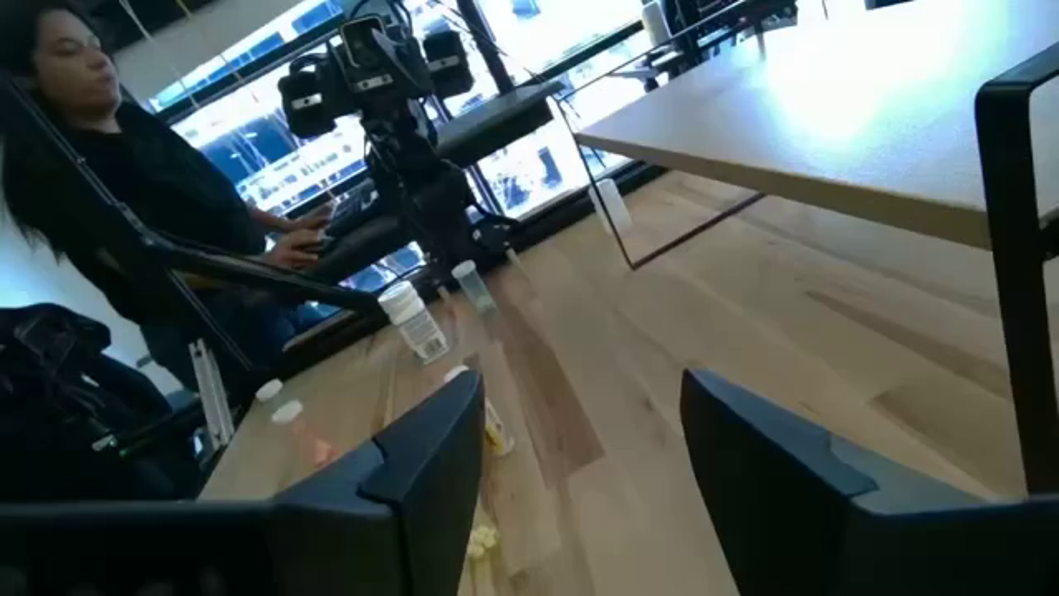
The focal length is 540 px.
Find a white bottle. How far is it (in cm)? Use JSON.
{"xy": [402, 305], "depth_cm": 55.3}
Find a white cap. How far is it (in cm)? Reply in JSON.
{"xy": [270, 389], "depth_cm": 62.2}
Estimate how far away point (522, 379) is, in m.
0.461
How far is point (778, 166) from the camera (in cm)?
21.1
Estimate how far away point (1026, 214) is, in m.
0.119
